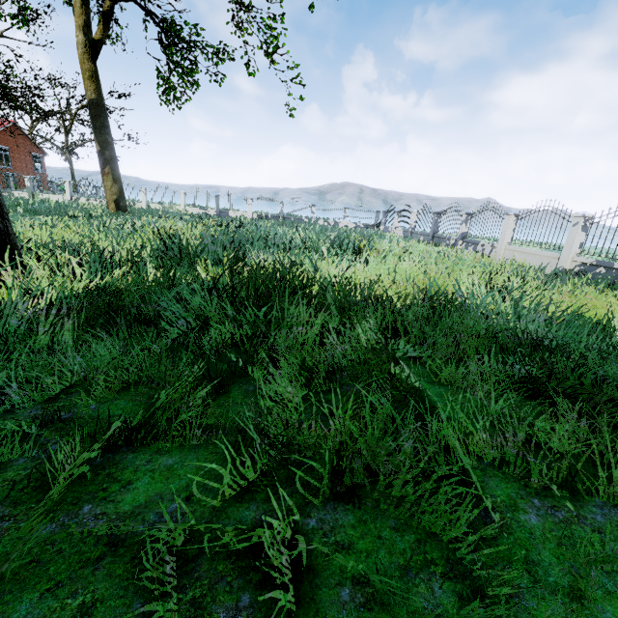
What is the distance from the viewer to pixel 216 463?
194cm

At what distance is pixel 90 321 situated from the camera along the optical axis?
357cm

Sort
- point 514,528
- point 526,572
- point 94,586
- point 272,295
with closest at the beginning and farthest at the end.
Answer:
point 94,586 → point 526,572 → point 514,528 → point 272,295

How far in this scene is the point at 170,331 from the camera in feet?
11.9

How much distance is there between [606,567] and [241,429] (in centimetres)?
213

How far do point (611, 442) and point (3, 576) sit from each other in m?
3.88

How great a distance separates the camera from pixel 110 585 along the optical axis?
1287 millimetres

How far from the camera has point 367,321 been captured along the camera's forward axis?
4.53 metres

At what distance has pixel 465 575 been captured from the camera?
145 cm

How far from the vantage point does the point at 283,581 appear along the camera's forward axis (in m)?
1.36

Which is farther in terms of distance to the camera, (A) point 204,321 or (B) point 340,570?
(A) point 204,321

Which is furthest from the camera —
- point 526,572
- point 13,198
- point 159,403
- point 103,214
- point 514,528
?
point 13,198

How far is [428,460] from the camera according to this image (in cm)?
205

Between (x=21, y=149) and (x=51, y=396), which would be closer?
(x=51, y=396)

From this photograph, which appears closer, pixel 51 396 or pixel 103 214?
pixel 51 396

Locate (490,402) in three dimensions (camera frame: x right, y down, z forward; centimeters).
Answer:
(156, 80, 266)

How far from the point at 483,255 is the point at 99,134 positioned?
22909mm

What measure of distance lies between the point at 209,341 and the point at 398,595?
2684mm

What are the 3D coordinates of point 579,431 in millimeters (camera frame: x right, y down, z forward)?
(2210, 997, 2521)

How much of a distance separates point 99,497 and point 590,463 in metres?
3.22

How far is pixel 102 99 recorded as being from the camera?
18.8m

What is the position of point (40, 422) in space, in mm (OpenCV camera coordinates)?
(-1824, 770, 2096)

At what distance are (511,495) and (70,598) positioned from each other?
2.30m
